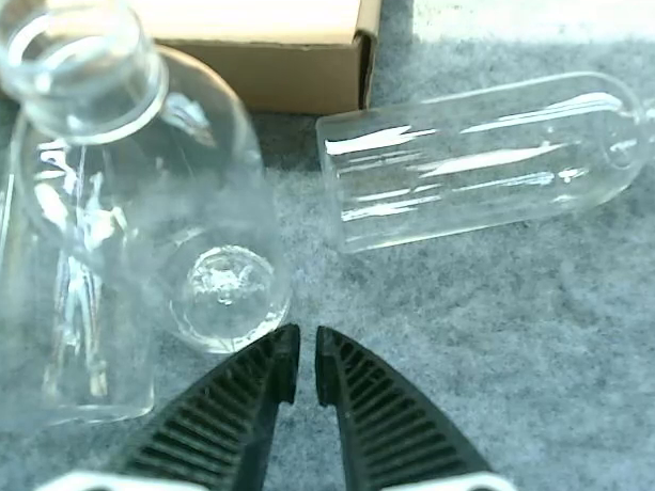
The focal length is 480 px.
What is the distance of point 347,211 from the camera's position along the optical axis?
0.550 feet

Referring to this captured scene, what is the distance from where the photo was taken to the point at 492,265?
0.16m

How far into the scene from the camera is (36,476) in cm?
14.7

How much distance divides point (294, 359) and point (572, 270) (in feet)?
0.32

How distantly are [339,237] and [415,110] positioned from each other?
5.7cm

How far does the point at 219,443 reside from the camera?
0.284 feet

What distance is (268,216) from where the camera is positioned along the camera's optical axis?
0.555 ft

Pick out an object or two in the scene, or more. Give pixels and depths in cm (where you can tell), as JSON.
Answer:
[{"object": "box wall", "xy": [250, 82], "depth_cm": 16.3}, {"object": "upright bottle", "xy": [122, 206]}]

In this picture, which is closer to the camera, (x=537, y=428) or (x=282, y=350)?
(x=282, y=350)

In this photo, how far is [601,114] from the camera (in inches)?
6.83

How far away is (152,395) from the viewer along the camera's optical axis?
152mm

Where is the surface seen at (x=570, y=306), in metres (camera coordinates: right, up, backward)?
(0.077, -0.020, -0.152)

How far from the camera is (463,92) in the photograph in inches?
7.11

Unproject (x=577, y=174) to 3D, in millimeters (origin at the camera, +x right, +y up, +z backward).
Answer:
(87, 25, -166)

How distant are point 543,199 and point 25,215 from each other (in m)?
0.18

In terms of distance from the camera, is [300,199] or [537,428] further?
[300,199]

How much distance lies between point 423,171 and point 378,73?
4.5 cm
